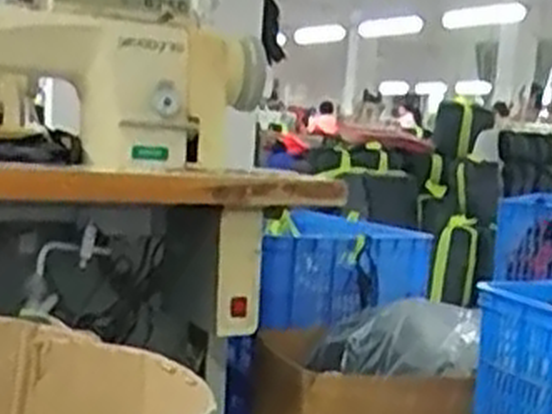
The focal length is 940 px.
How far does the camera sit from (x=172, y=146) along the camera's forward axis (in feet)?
4.58

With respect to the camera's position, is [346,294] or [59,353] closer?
[59,353]

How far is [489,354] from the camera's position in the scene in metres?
1.43

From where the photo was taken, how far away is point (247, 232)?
54.20 inches

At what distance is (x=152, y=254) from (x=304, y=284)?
17.18 inches

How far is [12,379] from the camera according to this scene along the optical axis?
0.97 metres

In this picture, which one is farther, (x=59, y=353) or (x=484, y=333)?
(x=484, y=333)

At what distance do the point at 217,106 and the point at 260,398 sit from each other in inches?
20.29

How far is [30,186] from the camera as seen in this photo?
1361 mm

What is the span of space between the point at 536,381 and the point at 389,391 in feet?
0.80

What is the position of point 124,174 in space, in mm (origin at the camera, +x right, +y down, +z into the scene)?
(-212, -45, 1359)

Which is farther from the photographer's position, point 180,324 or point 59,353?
point 180,324

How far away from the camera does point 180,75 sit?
54.57 inches

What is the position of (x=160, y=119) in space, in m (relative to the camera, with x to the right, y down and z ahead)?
(-0.165, -0.126, 1.398)

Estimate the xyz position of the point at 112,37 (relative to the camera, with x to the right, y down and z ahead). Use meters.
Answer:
(-0.231, -0.240, 1.388)

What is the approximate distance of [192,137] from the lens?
1441mm

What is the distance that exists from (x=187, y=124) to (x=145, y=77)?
0.291ft

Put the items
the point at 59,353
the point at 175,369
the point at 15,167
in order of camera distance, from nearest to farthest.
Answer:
the point at 175,369, the point at 59,353, the point at 15,167

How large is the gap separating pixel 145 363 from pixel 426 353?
0.82 m

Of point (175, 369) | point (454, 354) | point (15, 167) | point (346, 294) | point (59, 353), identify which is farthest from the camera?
point (346, 294)

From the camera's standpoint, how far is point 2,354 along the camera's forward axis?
971 mm

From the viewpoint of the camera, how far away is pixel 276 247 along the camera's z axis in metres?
1.94

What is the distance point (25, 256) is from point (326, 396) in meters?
0.52
